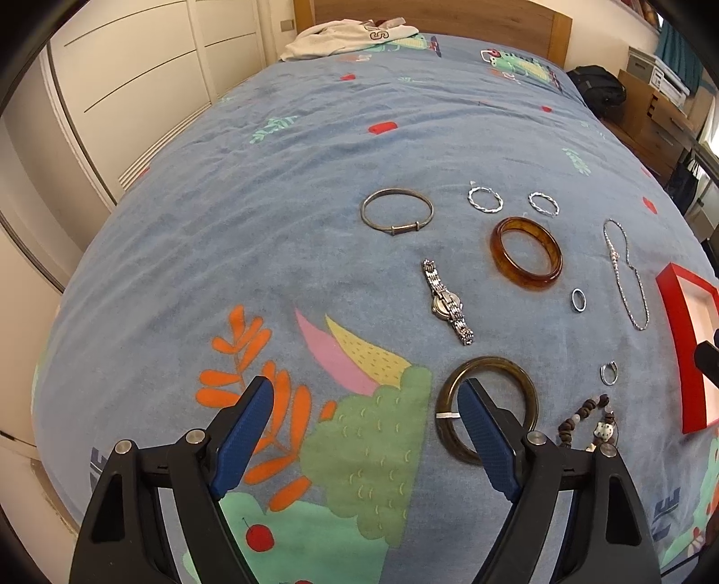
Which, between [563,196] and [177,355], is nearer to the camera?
[177,355]

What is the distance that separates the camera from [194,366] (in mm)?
187

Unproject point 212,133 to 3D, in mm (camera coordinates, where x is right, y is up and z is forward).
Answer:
(-305, 345, 411)

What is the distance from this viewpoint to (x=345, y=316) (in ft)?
0.658

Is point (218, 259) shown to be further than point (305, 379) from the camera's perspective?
Yes

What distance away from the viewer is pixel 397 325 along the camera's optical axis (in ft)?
0.645

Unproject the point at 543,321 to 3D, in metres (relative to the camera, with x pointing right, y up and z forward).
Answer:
(0.145, -0.012, 0.191)

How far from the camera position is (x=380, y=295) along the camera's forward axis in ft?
0.682

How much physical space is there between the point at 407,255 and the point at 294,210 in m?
0.121

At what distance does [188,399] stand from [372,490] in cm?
15.0

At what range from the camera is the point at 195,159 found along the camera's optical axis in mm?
355

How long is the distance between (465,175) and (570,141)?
385 mm

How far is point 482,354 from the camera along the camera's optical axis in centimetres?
18.4

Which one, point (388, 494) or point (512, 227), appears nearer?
point (388, 494)

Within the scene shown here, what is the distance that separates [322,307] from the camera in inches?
8.04

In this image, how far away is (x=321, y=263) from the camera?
0.223 meters

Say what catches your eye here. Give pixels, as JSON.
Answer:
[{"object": "dark bangle", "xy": [530, 388]}]

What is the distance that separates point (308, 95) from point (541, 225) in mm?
520
